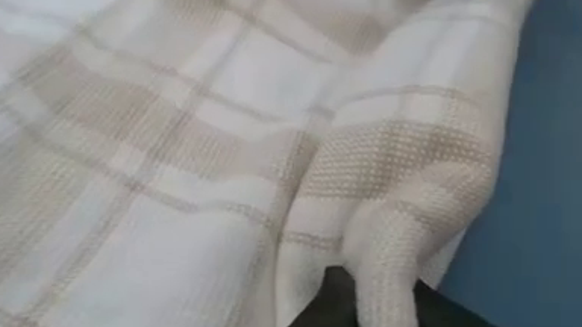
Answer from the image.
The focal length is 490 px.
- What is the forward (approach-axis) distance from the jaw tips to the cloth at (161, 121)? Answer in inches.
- Looking down the gripper's axis, the fingertips are behind the cloth at (161, 121) by 2.3 in.
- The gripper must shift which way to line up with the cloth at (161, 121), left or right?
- Measured against the claw, the cloth at (161, 121) lies left.
